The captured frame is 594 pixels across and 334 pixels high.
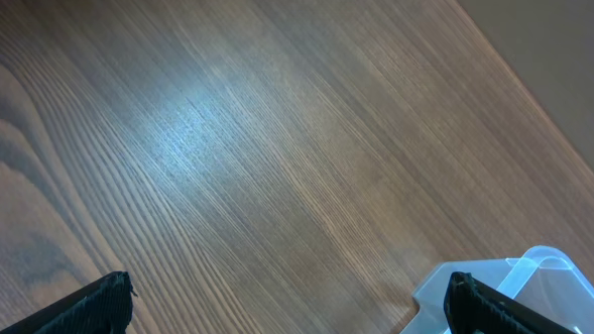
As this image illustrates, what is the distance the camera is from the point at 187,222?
13.62 inches

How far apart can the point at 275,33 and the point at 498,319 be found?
1.341 feet

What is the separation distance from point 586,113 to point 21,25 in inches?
29.82

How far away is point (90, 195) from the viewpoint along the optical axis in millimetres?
332

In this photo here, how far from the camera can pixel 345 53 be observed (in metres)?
0.434

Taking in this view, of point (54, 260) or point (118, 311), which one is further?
point (54, 260)

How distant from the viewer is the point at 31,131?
33.4 cm

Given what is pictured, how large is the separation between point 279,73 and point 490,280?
31.6 centimetres

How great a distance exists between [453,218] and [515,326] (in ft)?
1.247

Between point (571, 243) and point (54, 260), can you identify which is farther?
point (571, 243)

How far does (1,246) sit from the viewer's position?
1.004ft

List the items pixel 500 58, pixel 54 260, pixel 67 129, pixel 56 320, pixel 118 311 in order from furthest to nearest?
pixel 500 58, pixel 67 129, pixel 54 260, pixel 118 311, pixel 56 320

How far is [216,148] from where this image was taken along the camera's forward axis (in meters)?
0.370

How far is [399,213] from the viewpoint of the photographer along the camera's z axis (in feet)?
1.310

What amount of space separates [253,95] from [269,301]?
0.235 meters

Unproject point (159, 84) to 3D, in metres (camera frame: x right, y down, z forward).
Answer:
(-0.157, -0.095, 0.373)

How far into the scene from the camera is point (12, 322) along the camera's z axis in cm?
29.5

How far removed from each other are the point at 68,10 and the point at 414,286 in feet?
1.683

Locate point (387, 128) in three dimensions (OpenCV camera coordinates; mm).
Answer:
(116, -49, 422)

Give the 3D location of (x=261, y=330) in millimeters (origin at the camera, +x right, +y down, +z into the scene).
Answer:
(-37, 171, 338)

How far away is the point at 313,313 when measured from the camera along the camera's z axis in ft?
1.156

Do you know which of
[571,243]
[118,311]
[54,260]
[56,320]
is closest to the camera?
[56,320]

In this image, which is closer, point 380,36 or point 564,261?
point 564,261
